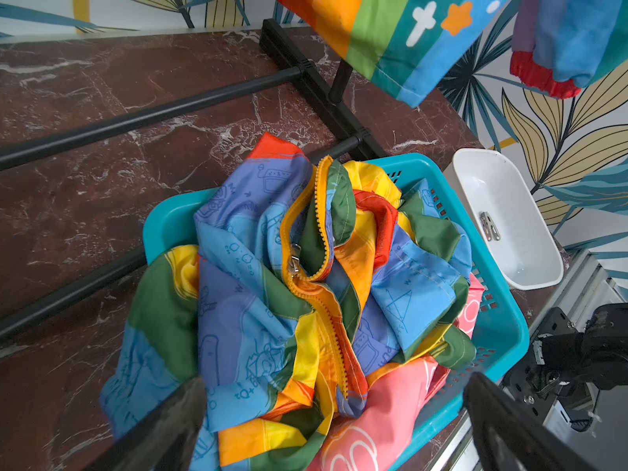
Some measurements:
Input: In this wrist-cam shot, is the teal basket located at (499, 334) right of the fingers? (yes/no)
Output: Yes
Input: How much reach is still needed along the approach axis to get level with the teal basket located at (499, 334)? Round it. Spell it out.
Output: Seventeen centimetres
